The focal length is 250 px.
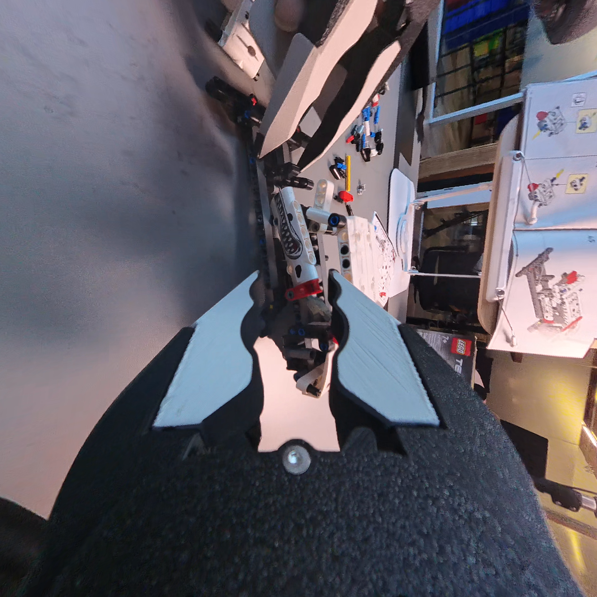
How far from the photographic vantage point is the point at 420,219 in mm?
3515

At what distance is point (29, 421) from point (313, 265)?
0.149 m

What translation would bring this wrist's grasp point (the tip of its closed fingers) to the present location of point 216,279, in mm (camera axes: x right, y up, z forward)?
(-56, -2, 18)

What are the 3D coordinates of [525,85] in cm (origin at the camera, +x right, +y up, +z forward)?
(278.1, 261.7, 307.1)

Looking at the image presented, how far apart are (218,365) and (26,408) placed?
94mm

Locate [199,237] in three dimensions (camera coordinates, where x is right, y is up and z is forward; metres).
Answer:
(-0.062, 0.038, 0.157)

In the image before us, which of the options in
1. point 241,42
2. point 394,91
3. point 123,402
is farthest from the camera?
point 394,91

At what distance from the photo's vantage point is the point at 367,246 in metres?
0.167

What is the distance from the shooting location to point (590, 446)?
313.9 centimetres

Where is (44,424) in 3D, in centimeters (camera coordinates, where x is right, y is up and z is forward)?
(-10.9, -5.4, 10.8)

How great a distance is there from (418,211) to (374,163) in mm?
3511

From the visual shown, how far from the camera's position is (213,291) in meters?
0.169

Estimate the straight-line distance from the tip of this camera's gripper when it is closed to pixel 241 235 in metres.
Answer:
0.062

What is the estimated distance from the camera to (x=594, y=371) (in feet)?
9.842

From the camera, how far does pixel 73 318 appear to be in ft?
0.369

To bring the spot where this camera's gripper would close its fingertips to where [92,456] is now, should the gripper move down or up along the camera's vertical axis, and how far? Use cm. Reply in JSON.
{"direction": "down", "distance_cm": 5.0}

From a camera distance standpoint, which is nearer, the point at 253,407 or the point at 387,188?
the point at 253,407

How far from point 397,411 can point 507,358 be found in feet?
13.573

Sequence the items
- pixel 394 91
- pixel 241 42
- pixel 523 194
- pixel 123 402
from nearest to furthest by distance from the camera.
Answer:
1. pixel 123 402
2. pixel 241 42
3. pixel 523 194
4. pixel 394 91

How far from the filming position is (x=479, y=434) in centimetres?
6.0

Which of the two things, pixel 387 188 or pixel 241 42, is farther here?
pixel 387 188

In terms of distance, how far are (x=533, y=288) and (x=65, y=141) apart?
0.508m

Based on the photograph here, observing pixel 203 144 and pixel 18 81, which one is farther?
pixel 203 144

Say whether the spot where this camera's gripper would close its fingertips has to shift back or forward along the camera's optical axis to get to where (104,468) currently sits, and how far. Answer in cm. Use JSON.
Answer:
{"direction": "back", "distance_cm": 9.9}

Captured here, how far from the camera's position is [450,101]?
153.21 inches

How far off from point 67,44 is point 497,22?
205.98 inches

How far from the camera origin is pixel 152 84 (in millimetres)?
129
